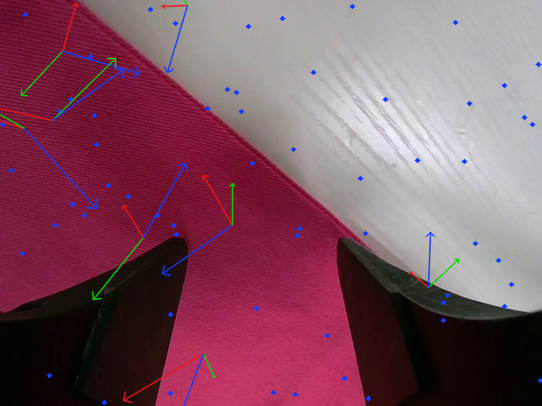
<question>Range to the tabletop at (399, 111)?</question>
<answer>0.143 meters.</answer>
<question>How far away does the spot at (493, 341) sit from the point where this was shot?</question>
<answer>0.048 meters.</answer>
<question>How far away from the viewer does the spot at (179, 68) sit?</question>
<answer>0.129 meters.</answer>
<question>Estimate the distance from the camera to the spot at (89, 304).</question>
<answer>0.075 meters.</answer>
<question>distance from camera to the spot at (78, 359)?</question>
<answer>0.067 meters.</answer>
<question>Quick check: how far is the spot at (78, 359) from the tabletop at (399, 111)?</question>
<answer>0.142 meters.</answer>
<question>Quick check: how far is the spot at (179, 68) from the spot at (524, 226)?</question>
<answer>0.184 meters.</answer>
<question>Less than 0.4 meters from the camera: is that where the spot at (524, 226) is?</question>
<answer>Yes.</answer>
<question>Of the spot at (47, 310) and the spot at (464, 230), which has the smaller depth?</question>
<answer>The spot at (47, 310).</answer>
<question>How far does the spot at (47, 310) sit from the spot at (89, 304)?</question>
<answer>0.008 meters.</answer>
